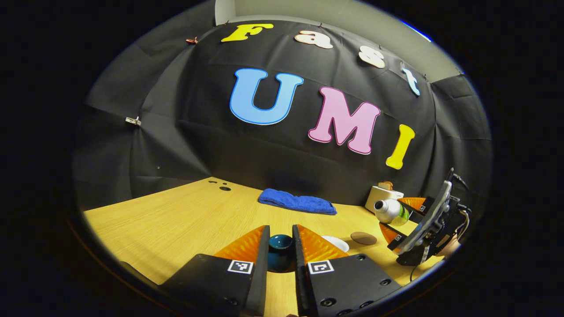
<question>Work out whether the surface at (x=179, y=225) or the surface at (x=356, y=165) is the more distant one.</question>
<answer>the surface at (x=356, y=165)</answer>
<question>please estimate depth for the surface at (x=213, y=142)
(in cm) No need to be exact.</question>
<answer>roughly 65 centimetres</answer>
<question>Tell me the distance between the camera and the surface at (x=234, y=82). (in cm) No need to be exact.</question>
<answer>roughly 57 centimetres</answer>
